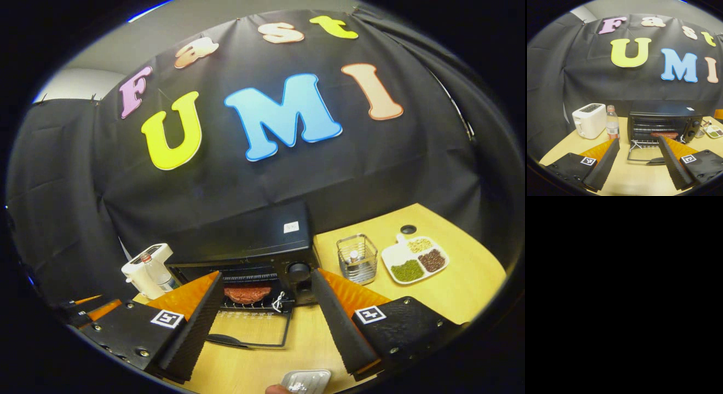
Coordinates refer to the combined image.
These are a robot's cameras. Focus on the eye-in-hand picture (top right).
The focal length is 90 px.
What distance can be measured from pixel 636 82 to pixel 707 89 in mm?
690

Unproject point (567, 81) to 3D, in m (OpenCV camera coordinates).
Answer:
(-0.575, -0.180, 0.707)

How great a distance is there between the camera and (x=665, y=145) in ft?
0.33

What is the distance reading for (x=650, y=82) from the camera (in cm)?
64.2

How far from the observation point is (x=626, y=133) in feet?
1.63

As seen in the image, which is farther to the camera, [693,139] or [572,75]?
[572,75]

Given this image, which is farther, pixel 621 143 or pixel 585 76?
pixel 585 76

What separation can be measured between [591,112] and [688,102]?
2.430ft

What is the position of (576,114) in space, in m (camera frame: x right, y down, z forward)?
(-0.254, 0.094, 0.391)

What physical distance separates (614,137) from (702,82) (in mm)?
852

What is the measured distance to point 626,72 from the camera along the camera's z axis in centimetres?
65.3

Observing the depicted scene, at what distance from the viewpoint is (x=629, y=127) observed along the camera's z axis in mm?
372

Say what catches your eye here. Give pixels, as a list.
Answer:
- wooden table (636, 179)

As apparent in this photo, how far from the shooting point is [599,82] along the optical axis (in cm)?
70.3

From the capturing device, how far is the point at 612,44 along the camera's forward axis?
63.1cm

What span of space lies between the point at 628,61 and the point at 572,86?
579 mm

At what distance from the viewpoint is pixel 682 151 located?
7.3 centimetres

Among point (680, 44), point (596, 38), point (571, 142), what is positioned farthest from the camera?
point (596, 38)
